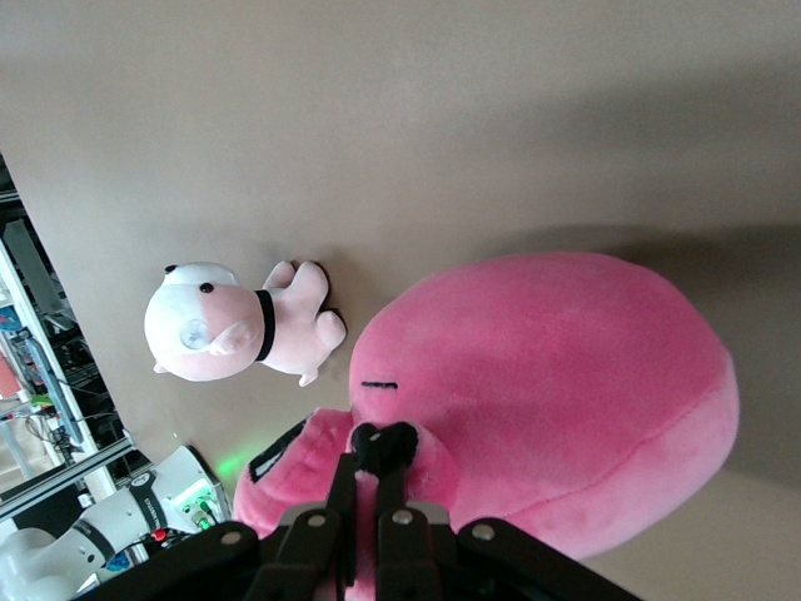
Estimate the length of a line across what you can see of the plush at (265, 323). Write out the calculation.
Actual size ≈ 18.7 cm
Opposite edges: (144, 323), (343, 323)
Size in pixels = 343 − 144 = 199 px
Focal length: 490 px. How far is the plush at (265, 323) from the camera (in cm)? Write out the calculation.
Distance from the camera = focal length × actual size ÷ size in pixels = 490 × 18.7 ÷ 199 = 46.0 cm
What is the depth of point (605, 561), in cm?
40.0
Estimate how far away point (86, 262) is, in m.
1.169
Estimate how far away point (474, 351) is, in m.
0.188
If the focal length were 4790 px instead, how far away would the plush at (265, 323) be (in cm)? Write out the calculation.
Distance from the camera = focal length × actual size ÷ size in pixels = 4790 × 18.7 ÷ 199 = 450.1 cm
